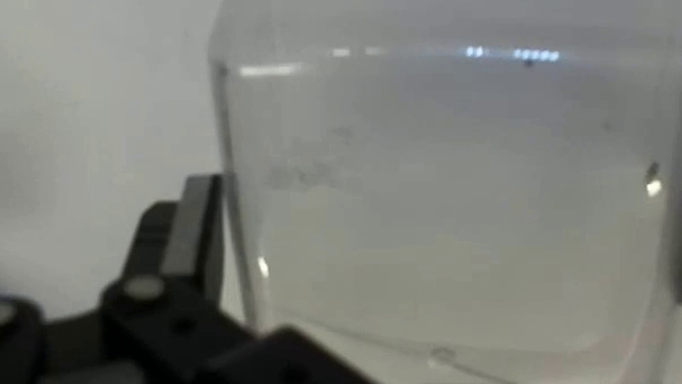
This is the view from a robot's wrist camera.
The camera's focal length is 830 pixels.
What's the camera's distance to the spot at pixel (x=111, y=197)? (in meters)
It's 0.245 meters away.
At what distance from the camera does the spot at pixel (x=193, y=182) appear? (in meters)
That's 0.151 meters.
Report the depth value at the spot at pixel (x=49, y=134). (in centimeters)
The camera is 23.3 centimeters from the spot at pixel (x=49, y=134).
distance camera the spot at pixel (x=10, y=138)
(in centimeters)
About 23.6 centimeters.
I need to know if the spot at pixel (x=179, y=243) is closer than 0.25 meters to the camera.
Yep.
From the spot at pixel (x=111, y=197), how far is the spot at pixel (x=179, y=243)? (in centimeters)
Estimated: 12.0 centimeters.
